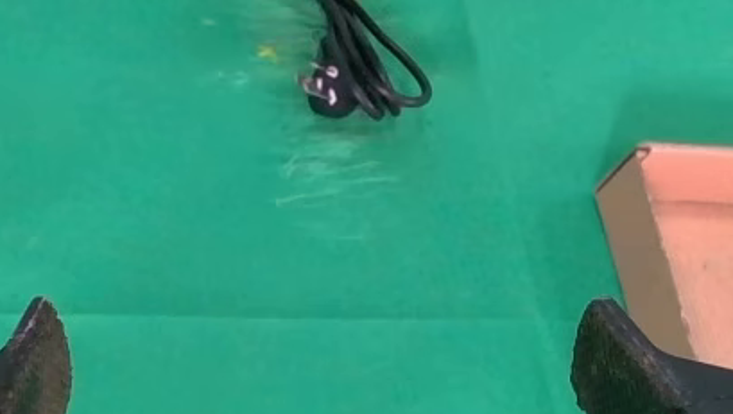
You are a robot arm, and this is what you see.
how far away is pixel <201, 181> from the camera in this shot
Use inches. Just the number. 17
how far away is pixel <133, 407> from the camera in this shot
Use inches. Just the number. 14
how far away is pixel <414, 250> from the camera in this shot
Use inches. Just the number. 18
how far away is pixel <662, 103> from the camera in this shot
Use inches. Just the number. 23
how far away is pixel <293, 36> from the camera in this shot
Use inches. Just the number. 20
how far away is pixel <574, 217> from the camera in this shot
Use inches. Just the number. 20
